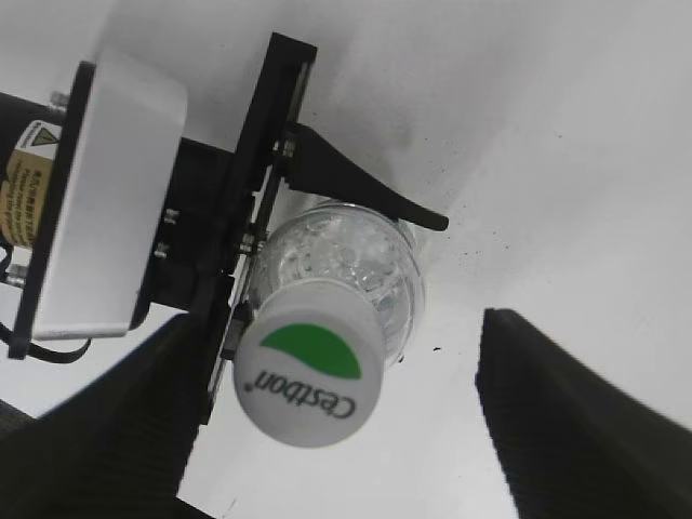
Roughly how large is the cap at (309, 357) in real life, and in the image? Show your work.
Real span ~ 3.5 cm
Edge pixels: (299, 446), (319, 281)
Span in pixels = sqrt((319 - 299)**2 + (446 - 281)**2) = 166 px
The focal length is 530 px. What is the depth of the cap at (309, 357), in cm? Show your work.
Depth = focal length * real span / span in pixels = 530 * 3.5 / 166 = 11.2 cm
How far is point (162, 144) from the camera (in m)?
0.128
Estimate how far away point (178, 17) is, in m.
0.272
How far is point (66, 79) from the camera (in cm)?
28.4
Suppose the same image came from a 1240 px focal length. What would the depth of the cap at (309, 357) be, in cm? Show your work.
Depth = focal length * real span / span in pixels = 1240 * 3.5 / 166 = 26.1 cm
